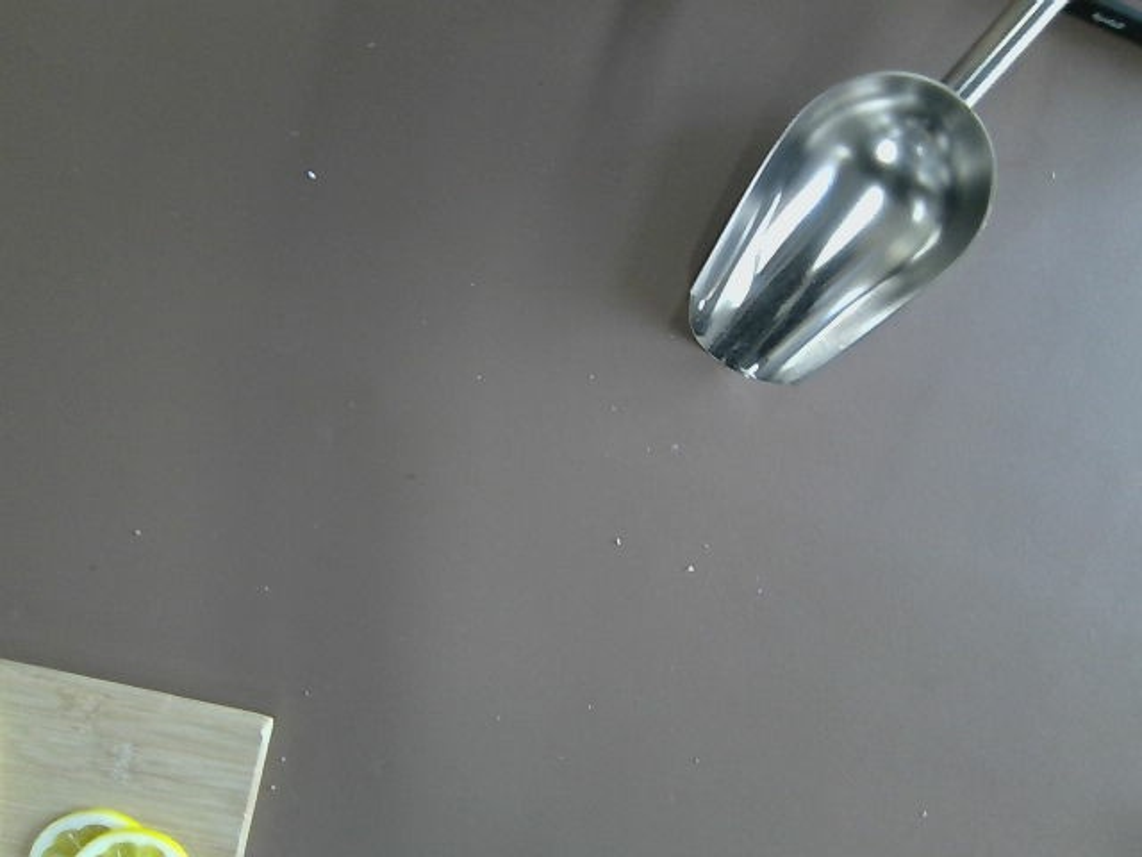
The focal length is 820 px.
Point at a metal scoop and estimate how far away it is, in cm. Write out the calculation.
Position in the image: (869, 195)
Edge pixels: (802, 112), (971, 239)
Size in pixels = √((971 − 802)² + (239 − 112)²) = 211 px
Actual size ≈ 9.3 cm
Depth = focal length × actual size / size in pixels = 820 × 9.3 / 211 = 36.1 cm
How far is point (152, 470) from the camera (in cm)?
38.6
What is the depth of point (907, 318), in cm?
40.4
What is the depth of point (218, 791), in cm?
40.2
